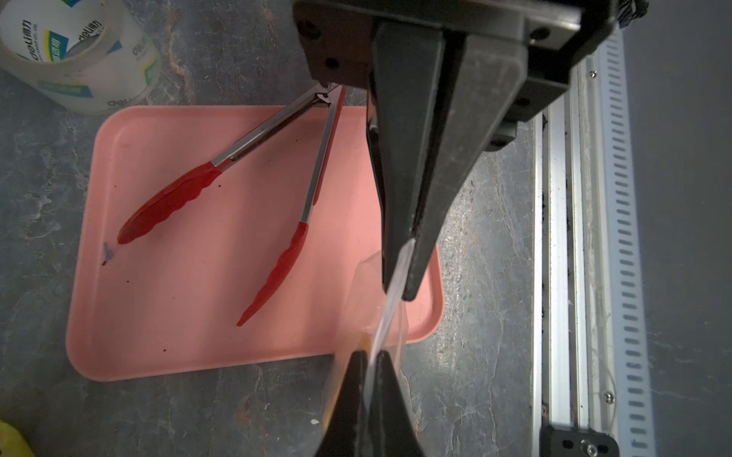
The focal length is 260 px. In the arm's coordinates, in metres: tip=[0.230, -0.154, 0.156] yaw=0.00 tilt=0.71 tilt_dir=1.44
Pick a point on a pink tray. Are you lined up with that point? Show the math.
Pink tray: pixel (158, 302)
Spot straight below the gripper: (352, 321)
Error right in the image ≈ -0.164 m
Error up in the image ≈ 0.016 m
Image right, in the arm's axes = (cos(yaw), sin(yaw)) = (cos(0.00), sin(0.00)) = (1.000, 0.000)
Image up, in the arm's axes = (-sin(yaw), cos(yaw)) = (0.000, 1.000)
Move = error right × image right + error up × image up = -0.164 × (1.000, 0.000) + 0.016 × (0.000, 1.000) = (-0.164, 0.016) m
Goal = tip + move = (0.230, -0.154) + (-0.164, 0.016) = (0.066, -0.138) m
Length of the move = √((-0.164)² + 0.016²) = 0.165 m
Lined up (within 0.02 m)? 0.165 ≥ 0.02, so no
